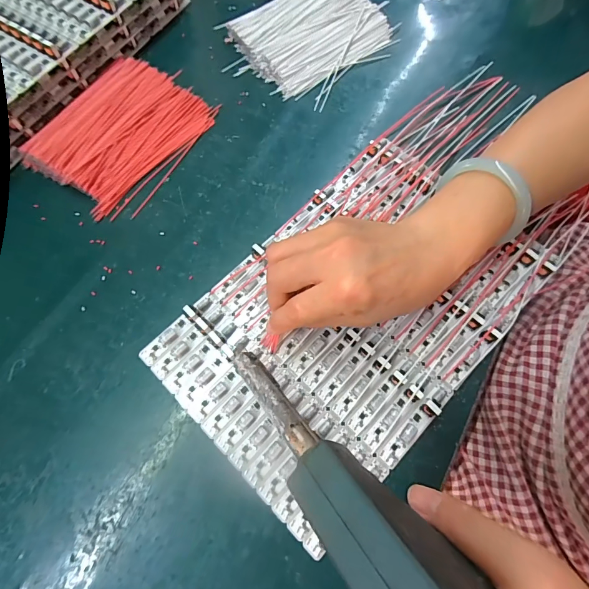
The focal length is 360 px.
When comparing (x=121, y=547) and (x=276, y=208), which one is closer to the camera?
(x=121, y=547)

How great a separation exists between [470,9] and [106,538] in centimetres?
61.4

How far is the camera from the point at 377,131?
1.180ft

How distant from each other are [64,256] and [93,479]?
182mm

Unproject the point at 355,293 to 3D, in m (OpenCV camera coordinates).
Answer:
(0.035, -0.001, 0.203)

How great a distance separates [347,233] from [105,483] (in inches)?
9.43

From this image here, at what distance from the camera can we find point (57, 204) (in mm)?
325

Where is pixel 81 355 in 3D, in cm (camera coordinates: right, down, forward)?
(-16.7, 4.8, 28.0)

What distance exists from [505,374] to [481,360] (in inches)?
2.61

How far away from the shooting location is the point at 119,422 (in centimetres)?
26.5

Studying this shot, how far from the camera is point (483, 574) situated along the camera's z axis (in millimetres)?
157

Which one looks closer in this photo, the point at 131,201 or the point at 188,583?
the point at 188,583

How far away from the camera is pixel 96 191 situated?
1.058 ft

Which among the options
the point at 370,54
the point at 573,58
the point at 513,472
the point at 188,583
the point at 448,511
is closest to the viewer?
the point at 448,511

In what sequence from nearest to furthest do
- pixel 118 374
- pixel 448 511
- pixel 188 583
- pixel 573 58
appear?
1. pixel 448 511
2. pixel 188 583
3. pixel 118 374
4. pixel 573 58

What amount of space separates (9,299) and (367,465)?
0.31 m

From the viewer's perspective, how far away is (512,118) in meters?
0.35

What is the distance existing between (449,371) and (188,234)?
0.24m

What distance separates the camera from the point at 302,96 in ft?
1.22

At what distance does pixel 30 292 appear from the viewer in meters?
0.30

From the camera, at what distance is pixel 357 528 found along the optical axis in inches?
5.17

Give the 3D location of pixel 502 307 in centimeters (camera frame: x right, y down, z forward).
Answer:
(16.8, 1.0, 28.9)

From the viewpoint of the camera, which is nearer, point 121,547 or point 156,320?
point 121,547
